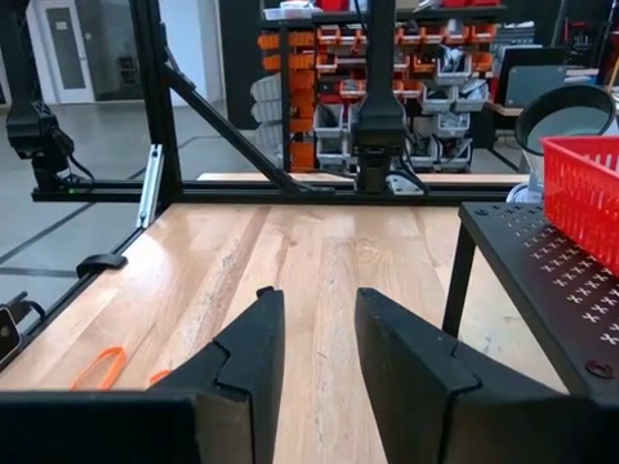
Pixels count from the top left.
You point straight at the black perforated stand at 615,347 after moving 13.6 cm right and 5.3 cm down.
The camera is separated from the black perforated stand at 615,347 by 18.0 cm.
